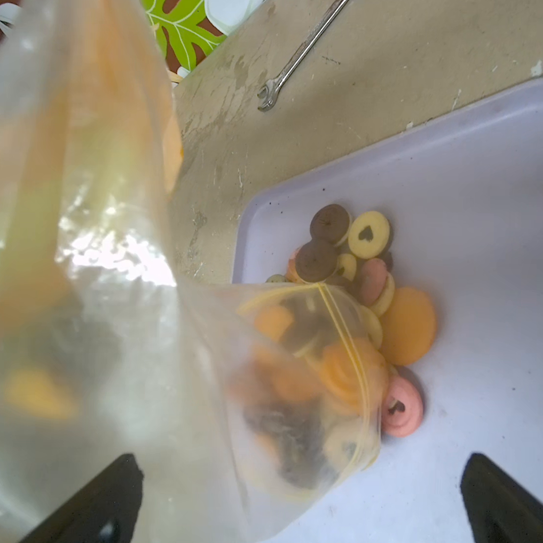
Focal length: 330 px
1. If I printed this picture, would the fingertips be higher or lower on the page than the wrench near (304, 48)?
lower
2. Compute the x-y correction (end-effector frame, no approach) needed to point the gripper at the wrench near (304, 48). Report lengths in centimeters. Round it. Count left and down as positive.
0, -14
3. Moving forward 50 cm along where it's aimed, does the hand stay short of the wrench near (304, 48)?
no
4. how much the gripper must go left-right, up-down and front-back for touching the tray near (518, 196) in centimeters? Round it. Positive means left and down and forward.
-11, -5, 11
